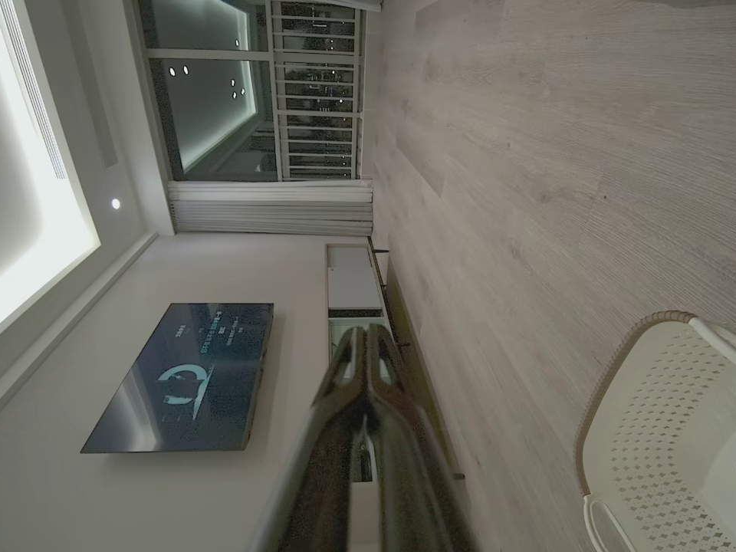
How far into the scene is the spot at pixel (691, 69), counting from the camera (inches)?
~20.1 inches
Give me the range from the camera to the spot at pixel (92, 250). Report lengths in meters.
~3.275 meters
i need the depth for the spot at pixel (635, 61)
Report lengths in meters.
~0.608 meters
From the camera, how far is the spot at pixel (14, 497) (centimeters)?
~158.7 centimeters
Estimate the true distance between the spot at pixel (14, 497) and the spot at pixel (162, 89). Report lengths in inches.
~161.7 inches
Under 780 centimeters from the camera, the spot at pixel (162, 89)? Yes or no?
yes
